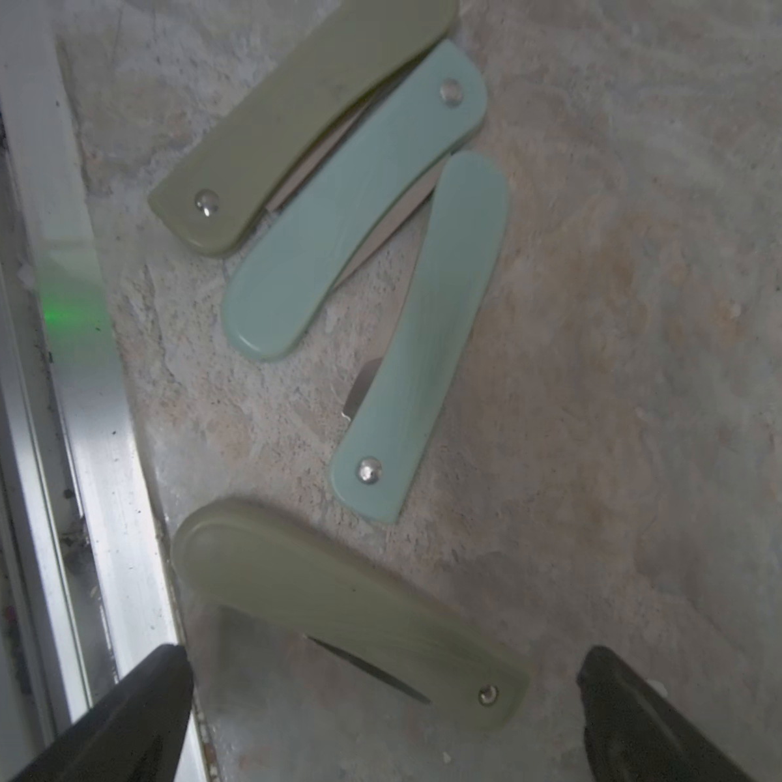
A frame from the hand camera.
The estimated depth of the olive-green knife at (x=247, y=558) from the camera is 11.1 centimeters.
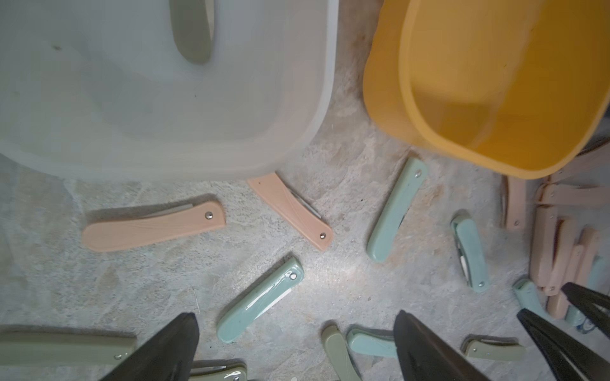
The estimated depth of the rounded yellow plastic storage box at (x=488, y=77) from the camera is 19.1 centimeters.
